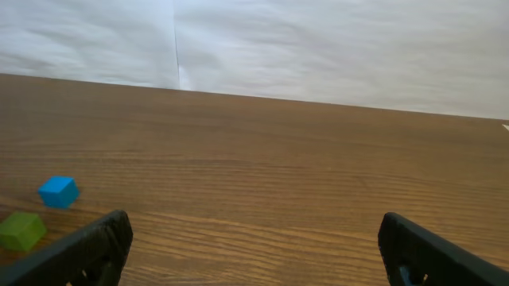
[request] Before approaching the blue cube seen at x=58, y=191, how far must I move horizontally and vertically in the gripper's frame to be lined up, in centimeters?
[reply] 22.9 centimeters left; 11.5 centimeters down.
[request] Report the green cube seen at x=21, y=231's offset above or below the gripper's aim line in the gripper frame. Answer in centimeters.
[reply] 12.0 centimeters down.
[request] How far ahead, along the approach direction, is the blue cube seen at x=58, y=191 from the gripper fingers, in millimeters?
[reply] Approx. 162 millimeters.
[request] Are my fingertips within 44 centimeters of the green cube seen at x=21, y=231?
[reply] Yes.
